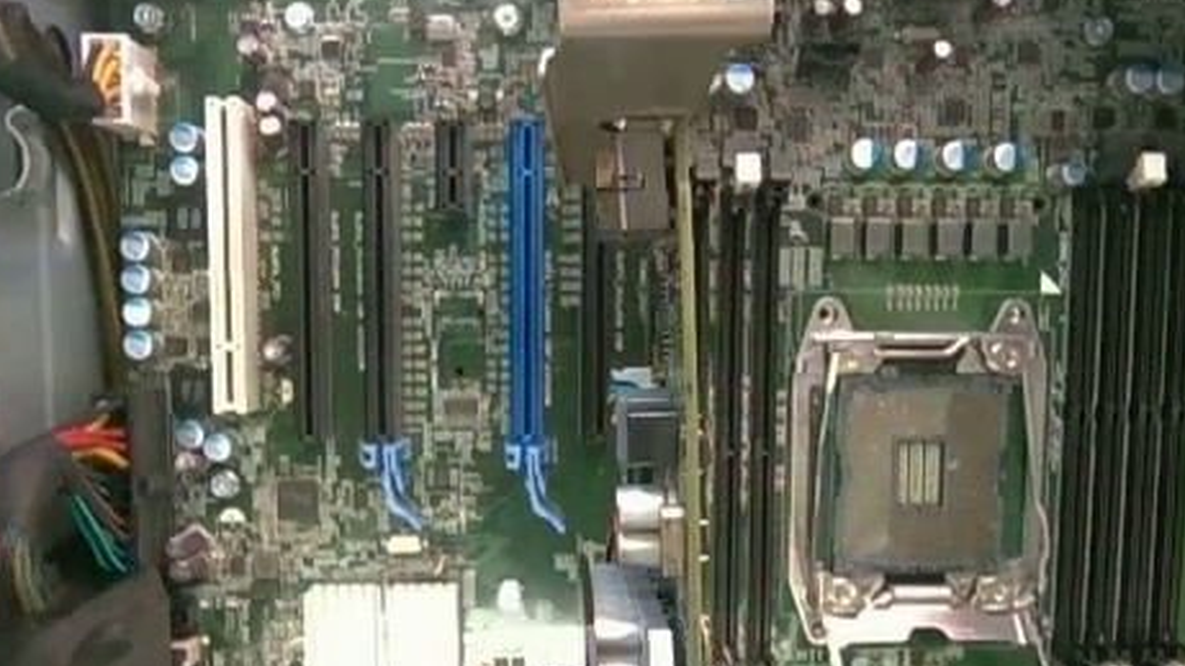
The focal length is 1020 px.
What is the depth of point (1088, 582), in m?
0.305
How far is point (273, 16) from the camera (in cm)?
28.3
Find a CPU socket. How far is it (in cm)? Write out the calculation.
Pixel: (913, 430)
Opposite edges: (917, 335), (917, 628)
Size in pixels = 628 - 335 = 293 px
Real size ≈ 8.6 cm
Distance = focal length × real size / size in pixels = 1020 × 8.6 / 293 = 29.9 cm
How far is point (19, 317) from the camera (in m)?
0.249
